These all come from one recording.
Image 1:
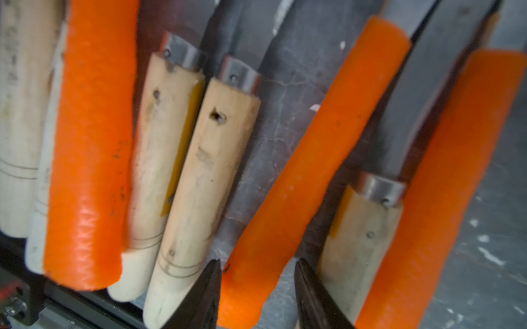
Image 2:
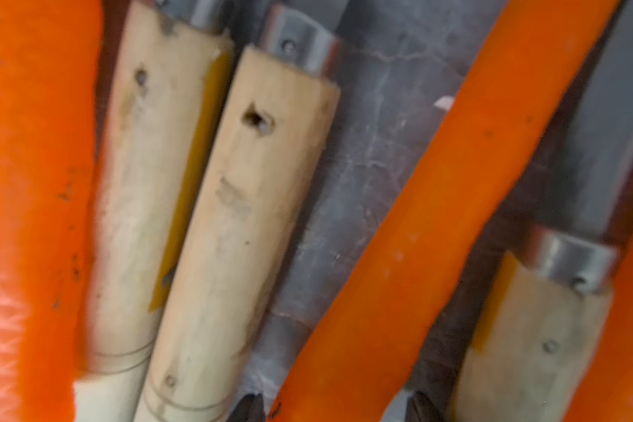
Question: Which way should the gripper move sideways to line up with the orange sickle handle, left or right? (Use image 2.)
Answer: Left.

